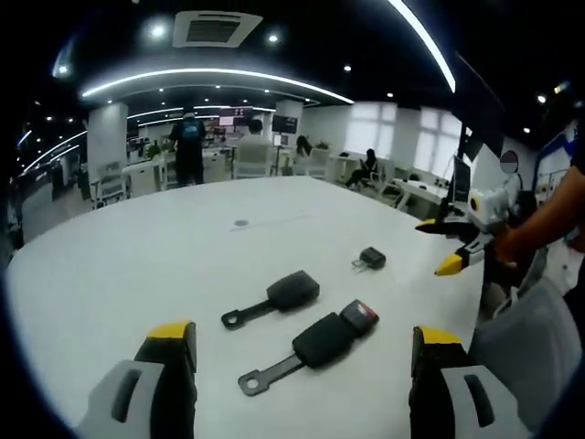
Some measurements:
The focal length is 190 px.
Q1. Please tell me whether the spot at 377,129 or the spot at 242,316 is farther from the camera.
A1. The spot at 377,129 is deeper.

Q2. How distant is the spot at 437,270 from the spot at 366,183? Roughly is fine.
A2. Just about 4.0 metres.

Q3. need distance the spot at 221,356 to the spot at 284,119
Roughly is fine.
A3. Approximately 4.0 metres.

